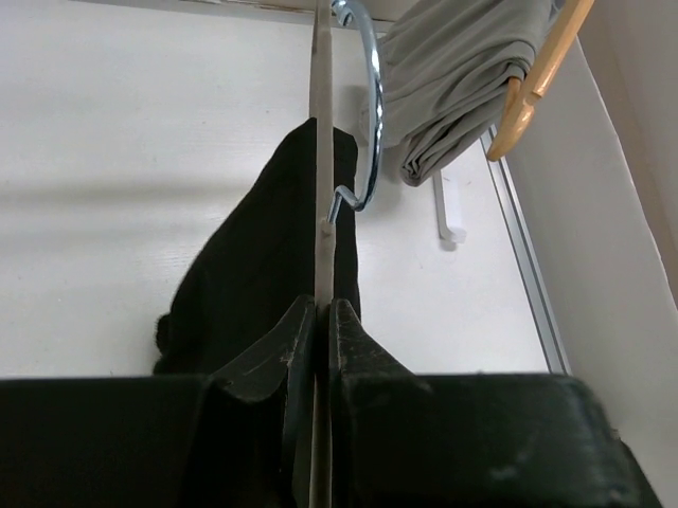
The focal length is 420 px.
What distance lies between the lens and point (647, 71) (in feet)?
1.923

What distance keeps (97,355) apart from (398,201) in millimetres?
417

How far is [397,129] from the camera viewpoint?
487mm

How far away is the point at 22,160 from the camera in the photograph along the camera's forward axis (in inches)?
16.96

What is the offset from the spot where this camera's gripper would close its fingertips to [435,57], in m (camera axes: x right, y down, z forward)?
(0.104, -0.227, 0.279)

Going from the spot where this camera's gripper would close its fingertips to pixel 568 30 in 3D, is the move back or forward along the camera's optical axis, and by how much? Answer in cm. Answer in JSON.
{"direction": "forward", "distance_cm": 15.6}

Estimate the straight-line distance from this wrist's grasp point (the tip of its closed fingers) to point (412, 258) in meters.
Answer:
0.448

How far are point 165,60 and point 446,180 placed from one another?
0.413 metres

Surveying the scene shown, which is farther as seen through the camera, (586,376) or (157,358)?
(586,376)

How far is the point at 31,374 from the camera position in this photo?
389mm

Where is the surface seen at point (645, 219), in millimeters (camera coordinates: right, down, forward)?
(424, -56, 572)

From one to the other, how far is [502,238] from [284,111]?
0.385m

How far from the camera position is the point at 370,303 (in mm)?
542

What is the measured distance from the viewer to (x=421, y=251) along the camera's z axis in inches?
23.31

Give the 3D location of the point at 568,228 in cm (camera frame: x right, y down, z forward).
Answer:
(36.4, -5.1, 66.2)

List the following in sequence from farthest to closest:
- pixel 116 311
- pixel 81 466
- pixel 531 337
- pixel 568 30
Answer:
pixel 531 337 → pixel 116 311 → pixel 568 30 → pixel 81 466

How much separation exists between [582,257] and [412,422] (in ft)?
2.367

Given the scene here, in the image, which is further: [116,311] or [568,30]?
[116,311]

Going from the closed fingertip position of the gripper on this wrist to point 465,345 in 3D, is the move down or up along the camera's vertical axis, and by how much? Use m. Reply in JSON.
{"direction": "down", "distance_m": 0.104}

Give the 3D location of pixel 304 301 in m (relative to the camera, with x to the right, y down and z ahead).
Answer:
(-0.012, 0.013, 0.135)

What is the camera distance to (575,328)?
67.1 centimetres

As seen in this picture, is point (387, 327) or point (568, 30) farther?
point (387, 327)

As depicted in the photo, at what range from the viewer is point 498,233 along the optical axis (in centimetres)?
65.6

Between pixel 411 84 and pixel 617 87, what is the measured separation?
1.268ft

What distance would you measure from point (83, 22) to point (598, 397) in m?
0.893

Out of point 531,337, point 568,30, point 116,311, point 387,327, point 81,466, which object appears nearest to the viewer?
point 81,466

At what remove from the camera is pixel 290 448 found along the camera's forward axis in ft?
0.222
